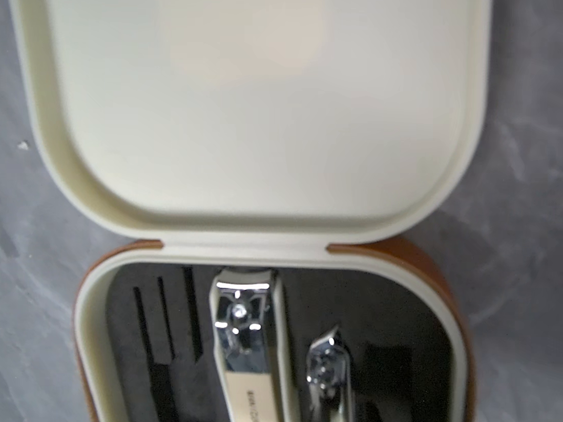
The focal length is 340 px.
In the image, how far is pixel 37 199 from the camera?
120mm

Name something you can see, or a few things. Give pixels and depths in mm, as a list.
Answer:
- small clipper (330, 370): 90 mm

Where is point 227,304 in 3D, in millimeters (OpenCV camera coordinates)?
(-13, 23, 91)

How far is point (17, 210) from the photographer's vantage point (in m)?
0.124

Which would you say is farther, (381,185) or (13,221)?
(13,221)

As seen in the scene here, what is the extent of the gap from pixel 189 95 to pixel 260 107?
19mm

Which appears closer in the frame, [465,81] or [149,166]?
[465,81]

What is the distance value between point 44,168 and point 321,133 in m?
0.087

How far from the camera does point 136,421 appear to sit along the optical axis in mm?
116

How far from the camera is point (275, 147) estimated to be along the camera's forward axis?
0.303ft

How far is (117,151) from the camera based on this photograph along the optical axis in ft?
0.349

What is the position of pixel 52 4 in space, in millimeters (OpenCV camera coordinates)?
(-58, -50, 101)

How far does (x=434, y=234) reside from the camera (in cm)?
8.8

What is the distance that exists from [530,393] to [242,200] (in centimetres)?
10.0

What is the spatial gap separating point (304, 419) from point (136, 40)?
10.7 cm

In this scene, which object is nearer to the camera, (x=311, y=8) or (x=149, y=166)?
(x=311, y=8)

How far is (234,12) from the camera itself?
0.287ft

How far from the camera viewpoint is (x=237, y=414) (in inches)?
3.85
